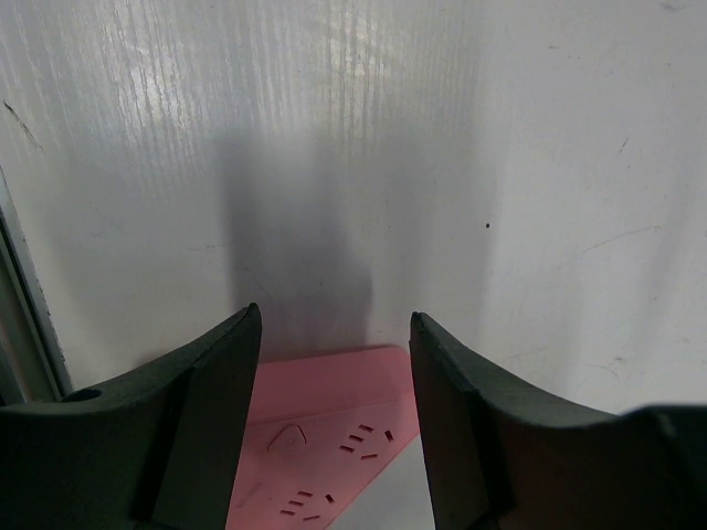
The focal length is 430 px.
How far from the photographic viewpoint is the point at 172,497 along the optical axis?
0.256ft

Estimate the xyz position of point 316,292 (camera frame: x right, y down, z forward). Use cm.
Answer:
(-1.5, 1.1, 18.8)

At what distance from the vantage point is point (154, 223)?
0.165 meters

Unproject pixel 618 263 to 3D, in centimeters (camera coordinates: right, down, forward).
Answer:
(13.1, -0.2, 21.2)

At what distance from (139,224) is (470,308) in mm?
148

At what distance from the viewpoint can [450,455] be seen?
89mm

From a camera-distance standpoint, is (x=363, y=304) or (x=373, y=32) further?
(x=363, y=304)

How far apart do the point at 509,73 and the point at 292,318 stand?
0.134 m

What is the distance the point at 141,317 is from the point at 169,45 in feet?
0.343

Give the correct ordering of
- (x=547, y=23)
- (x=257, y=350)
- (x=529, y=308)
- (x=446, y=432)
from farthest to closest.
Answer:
(x=529, y=308)
(x=547, y=23)
(x=257, y=350)
(x=446, y=432)

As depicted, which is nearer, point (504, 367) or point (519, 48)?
point (519, 48)

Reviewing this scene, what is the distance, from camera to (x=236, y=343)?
118 millimetres

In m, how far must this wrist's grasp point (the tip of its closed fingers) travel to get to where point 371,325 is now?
0.053

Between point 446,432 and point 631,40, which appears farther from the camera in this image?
point 631,40

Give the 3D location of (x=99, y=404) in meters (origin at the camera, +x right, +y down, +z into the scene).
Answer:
(-0.040, 0.022, 0.067)

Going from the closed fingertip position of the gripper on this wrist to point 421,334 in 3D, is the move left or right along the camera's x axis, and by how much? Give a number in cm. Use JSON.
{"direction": "right", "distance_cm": 2.6}

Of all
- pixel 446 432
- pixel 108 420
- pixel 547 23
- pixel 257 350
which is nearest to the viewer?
pixel 108 420

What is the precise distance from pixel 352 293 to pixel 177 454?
0.391 ft

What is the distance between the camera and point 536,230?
0.644ft

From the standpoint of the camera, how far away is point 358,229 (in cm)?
18.1

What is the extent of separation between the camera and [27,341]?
17.3 centimetres

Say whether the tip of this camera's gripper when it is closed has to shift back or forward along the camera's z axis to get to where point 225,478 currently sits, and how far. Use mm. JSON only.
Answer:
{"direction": "back", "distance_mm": 39}

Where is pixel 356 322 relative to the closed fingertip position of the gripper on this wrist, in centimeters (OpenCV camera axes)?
(0.8, 0.7, 4.8)

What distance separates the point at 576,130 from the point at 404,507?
0.717 feet

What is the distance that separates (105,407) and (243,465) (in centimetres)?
11.5

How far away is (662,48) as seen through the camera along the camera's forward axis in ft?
0.574

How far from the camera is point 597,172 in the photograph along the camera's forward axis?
191 millimetres
